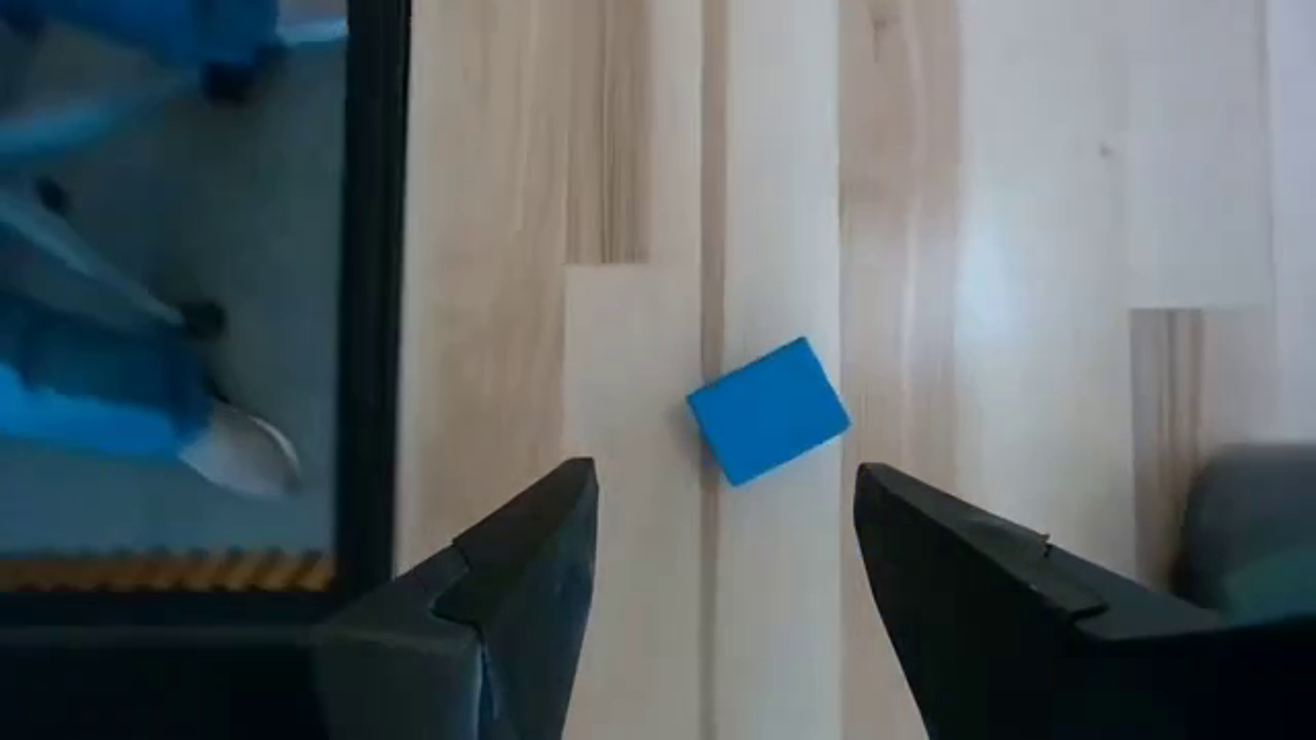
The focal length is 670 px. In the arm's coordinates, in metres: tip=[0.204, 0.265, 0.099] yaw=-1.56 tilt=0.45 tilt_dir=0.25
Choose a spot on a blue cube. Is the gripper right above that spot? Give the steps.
Blue cube: pixel (768, 412)
Going straight down, the gripper lands at: (736, 461)
Offset right in the image ~ 0.009 m
Offset up in the image ~ 0.014 m
Image right, in the arm's axes = (cos(yaw), sin(yaw)) = (cos(-1.56), sin(-1.56)) = (0.011, -1.000)
Image up, in the arm's axes = (-sin(yaw), cos(yaw)) = (1.000, 0.011)
Move = offset right * image right + offset up * image up = 0.009 * (0.011, -1.000) + 0.014 * (1.000, 0.011) = (0.014, -0.009) m
Target = tip + move = (0.204, 0.265) + (0.014, -0.009) = (0.218, 0.256) m
Length of the move = sqrt(0.014**2 + (-0.009)**2) = 0.017 m
Lined up (within 0.02 m)? 0.017 < 0.02, so yes
